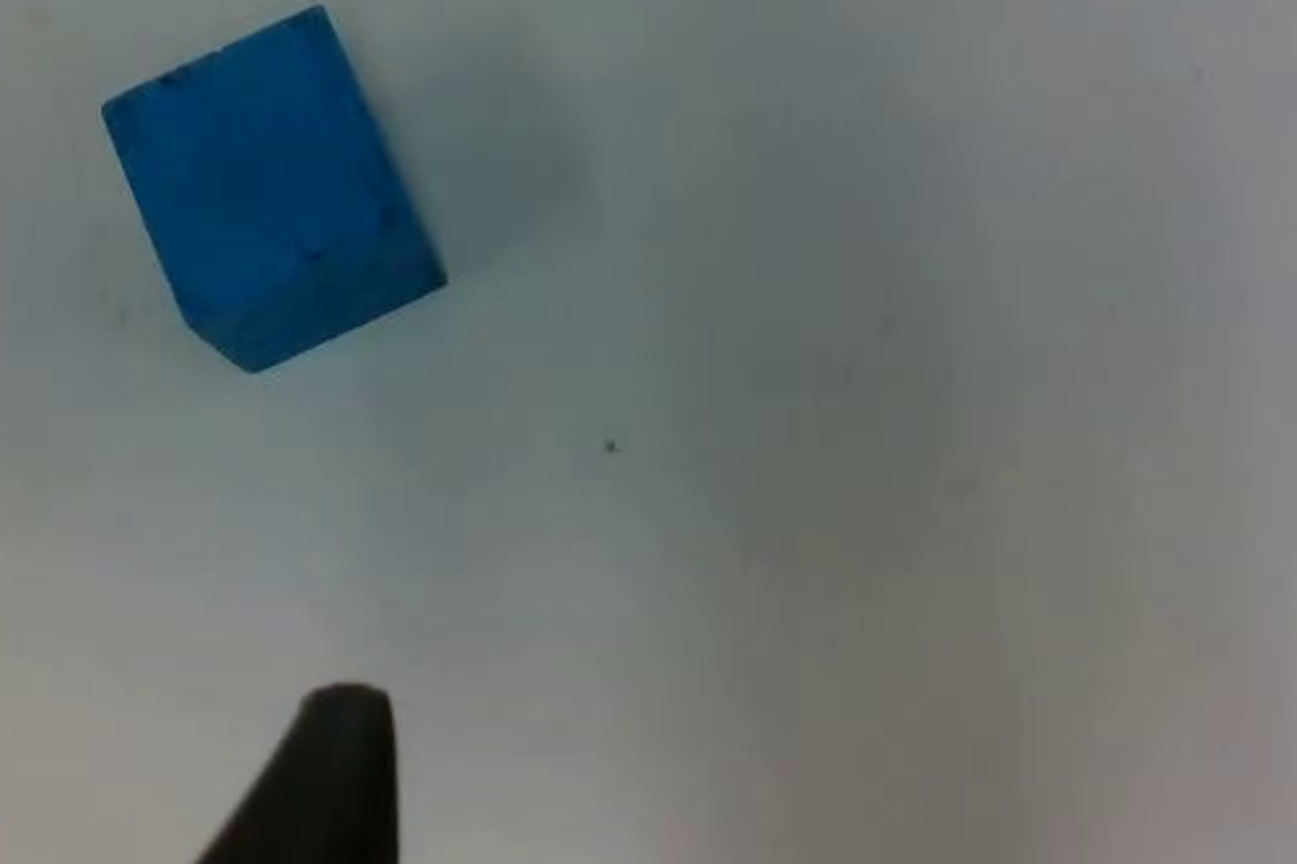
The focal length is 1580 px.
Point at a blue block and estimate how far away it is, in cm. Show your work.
Position in the image: (291, 240)
Edges: (207, 58), (333, 337)
Apparent span = sqrt((333 - 207)^2 + (337 - 58)^2) = 306 px
Real span: about 6.4 cm
Distance from the camera = focal length * real span / apparent span = 1580 * 6.4 / 306 = 33.0 cm
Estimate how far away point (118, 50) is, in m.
0.371
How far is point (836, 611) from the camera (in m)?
0.321
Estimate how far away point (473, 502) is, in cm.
33.6
